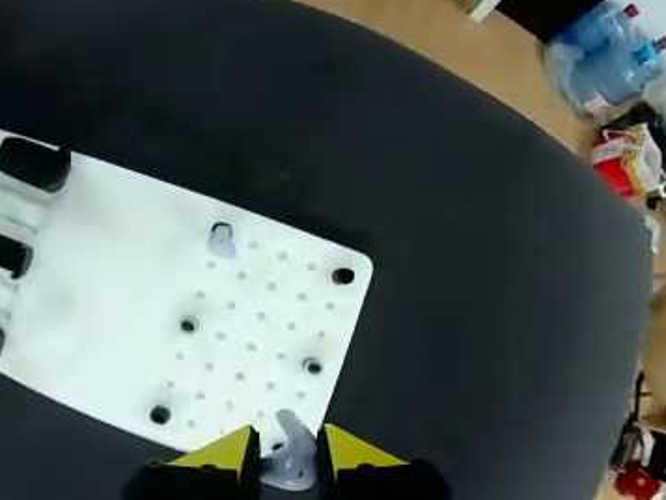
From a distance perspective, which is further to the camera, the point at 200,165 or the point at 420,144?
the point at 420,144

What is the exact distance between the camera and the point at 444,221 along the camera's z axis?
283 mm

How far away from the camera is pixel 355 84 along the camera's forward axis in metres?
0.280

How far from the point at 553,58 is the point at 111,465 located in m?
1.883

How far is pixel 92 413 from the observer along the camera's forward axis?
0.651 feet

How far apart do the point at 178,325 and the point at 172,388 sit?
40 mm

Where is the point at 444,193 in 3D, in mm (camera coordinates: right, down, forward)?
(84, -43, 286)

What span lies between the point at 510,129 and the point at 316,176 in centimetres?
18.7

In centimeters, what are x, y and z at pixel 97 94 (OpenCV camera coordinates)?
(-16.5, -11.7, 23.2)

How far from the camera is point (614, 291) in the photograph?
0.336m

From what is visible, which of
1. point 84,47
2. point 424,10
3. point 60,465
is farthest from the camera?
point 424,10

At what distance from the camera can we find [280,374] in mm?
233

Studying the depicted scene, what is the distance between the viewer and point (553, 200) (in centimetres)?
31.9

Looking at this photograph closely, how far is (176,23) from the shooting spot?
0.254 meters

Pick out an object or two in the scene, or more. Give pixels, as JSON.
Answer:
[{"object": "small lavender earbud", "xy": [290, 465]}]

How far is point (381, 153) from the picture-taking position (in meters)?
0.276

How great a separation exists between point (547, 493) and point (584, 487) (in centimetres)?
7.1

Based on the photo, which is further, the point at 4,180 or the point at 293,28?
the point at 293,28
